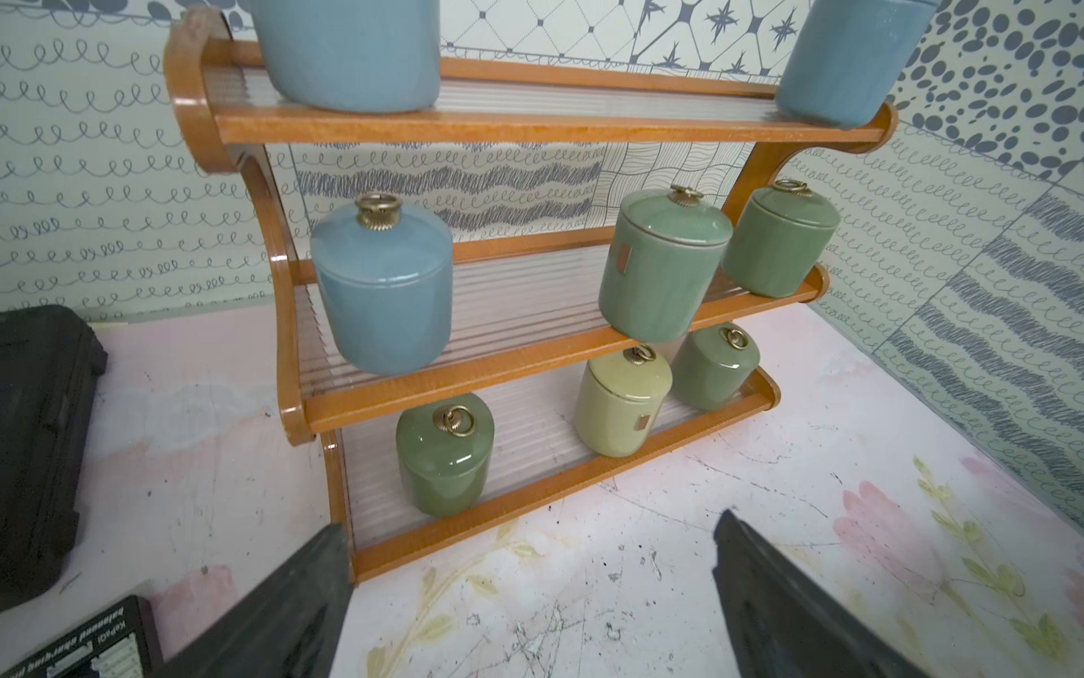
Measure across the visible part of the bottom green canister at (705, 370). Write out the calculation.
True size ~ 9.8 cm
Edges: (682, 400), (740, 328)
Apparent size = sqrt((740 - 682)**2 + (400 - 328)**2) = 92 px
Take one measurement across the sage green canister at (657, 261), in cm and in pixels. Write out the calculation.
True size ~ 7.4 cm
Edges: (612, 241), (709, 284)
Apparent size = sqrt((709 - 612)**2 + (284 - 241)**2) = 106 px
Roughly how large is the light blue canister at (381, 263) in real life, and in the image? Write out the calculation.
True size ~ 9.8 cm
Edges: (381, 193), (381, 374)
Apparent size = 374 - 193 = 181 px
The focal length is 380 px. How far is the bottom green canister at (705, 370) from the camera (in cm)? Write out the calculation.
Depth = focal length * true size / apparent size = 380 * 9.8 / 92 = 40.5 cm
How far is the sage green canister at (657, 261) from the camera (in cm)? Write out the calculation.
Depth = focal length * true size / apparent size = 380 * 7.4 / 106 = 26.5 cm
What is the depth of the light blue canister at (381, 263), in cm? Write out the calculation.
Depth = focal length * true size / apparent size = 380 * 9.8 / 181 = 20.6 cm
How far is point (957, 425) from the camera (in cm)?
58.7
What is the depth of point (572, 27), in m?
0.444
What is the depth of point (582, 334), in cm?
29.6
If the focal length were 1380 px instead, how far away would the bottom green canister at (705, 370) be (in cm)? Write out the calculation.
Depth = focal length * true size / apparent size = 1380 * 9.8 / 92 = 147.0 cm
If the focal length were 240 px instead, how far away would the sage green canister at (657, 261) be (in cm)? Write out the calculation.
Depth = focal length * true size / apparent size = 240 * 7.4 / 106 = 16.8 cm
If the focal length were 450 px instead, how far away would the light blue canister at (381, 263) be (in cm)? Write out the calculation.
Depth = focal length * true size / apparent size = 450 * 9.8 / 181 = 24.4 cm
